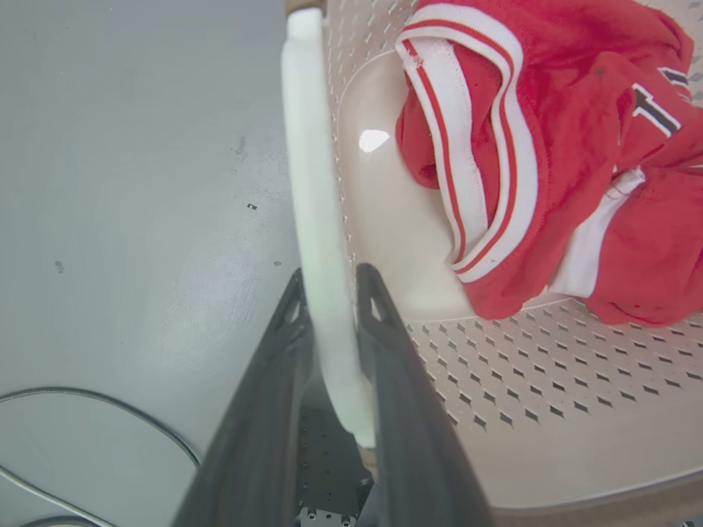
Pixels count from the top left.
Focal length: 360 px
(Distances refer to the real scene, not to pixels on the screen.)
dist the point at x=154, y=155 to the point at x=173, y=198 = 5.2 centimeters
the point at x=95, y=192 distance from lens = 38.6 centimeters
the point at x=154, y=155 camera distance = 38.2 centimeters
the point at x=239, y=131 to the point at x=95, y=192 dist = 18.1 centimeters
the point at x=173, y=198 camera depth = 38.4 centimeters
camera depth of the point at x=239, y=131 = 36.0 centimeters
